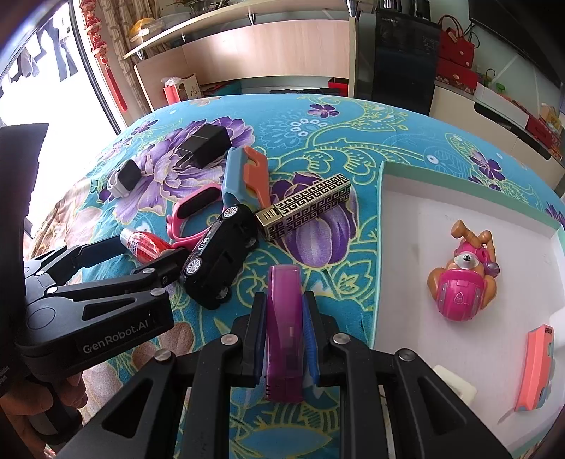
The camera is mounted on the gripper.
If I tell you to grab whichever is farther left in the image, which do you take, the gold patterned lighter at (x=285, y=215) or the red glue bottle at (x=146, y=246)? -> the red glue bottle
Which way, leftward or rightward in the camera's view, must the red glue bottle at (x=146, y=246) be slid to knock into the gold patterned lighter at (x=285, y=215)? -> rightward
A caption banner slides in from one edge of the photo. From which edge, bottom or top, must it come to cover the red glue bottle at (x=146, y=246) before the translucent purple lighter at (x=285, y=340)? -> top
